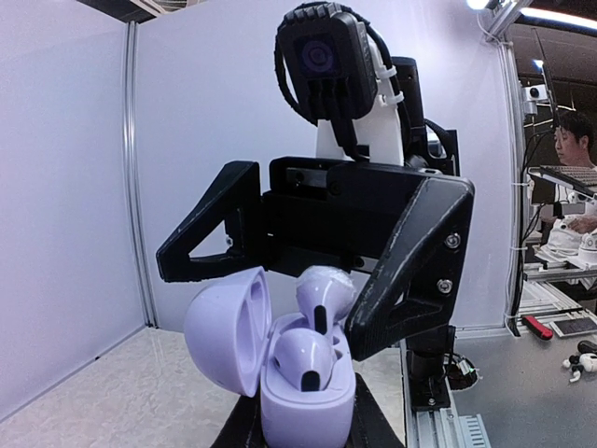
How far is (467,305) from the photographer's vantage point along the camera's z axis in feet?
2.399

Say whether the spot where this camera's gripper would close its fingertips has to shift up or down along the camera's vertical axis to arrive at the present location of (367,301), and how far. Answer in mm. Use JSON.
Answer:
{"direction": "up", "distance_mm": 29}

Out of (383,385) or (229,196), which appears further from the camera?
(383,385)

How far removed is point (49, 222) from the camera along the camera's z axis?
60.3cm

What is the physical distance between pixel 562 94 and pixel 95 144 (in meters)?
4.348

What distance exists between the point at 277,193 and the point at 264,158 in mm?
628

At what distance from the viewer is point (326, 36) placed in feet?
0.400

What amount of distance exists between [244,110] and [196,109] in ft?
0.468

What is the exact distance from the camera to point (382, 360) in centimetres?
66.1

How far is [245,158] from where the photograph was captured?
80.2cm

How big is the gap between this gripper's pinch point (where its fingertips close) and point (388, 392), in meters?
0.543

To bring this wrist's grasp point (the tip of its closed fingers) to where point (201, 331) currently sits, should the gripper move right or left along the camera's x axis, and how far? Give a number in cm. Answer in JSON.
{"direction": "left", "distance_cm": 2.3}

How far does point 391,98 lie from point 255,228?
10.0cm

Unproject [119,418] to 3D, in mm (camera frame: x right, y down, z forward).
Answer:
(-327, 352, 465)

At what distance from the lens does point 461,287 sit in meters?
0.730

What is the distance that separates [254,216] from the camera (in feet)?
0.587

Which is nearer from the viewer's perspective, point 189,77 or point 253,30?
point 253,30

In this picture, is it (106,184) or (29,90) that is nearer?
(29,90)

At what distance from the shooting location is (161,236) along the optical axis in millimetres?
896

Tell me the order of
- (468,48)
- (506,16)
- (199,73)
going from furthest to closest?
1. (199,73)
2. (468,48)
3. (506,16)

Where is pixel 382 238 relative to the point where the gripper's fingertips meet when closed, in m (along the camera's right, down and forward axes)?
(0.039, -0.044, 0.061)

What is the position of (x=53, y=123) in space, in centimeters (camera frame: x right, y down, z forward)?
(-57.9, -23.8, 60.0)

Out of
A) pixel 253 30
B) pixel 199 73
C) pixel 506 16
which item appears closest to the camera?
pixel 506 16

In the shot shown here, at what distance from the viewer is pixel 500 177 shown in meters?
0.671

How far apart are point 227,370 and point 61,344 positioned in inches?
31.58

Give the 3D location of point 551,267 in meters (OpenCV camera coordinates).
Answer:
(1.004, 0.169, 1.038)

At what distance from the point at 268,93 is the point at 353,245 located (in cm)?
69.4
